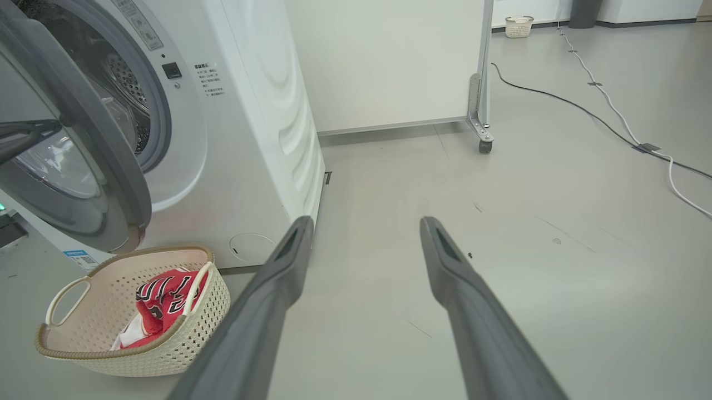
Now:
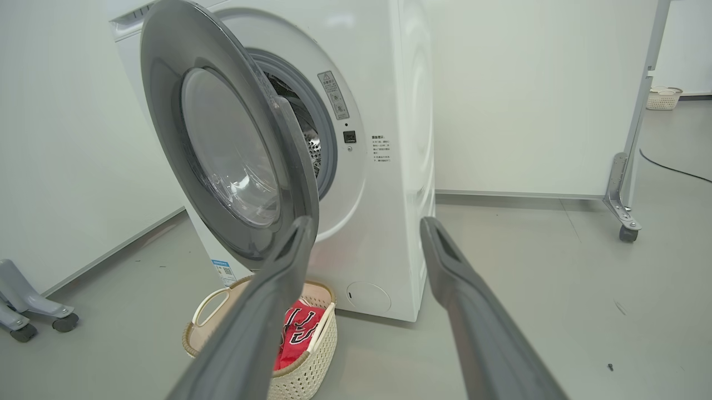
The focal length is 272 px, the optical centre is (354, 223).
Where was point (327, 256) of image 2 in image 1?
[196, 216]
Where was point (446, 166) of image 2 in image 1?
[326, 104]
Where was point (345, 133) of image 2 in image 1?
[165, 67]
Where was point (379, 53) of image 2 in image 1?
out of view
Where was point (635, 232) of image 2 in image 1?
[489, 143]
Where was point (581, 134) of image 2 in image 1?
[439, 57]
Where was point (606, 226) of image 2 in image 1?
[470, 143]
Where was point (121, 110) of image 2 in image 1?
out of view
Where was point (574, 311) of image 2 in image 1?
[441, 220]
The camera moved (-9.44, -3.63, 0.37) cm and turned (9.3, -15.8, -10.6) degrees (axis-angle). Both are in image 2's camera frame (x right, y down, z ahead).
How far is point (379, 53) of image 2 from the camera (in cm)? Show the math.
Same point in image 1: out of view, so can't triangulate
Depth: about 36.7 cm
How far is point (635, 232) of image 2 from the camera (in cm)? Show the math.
Same point in image 1: (489, 143)
Lens distortion: too large to triangulate
Depth: about 62.4 cm
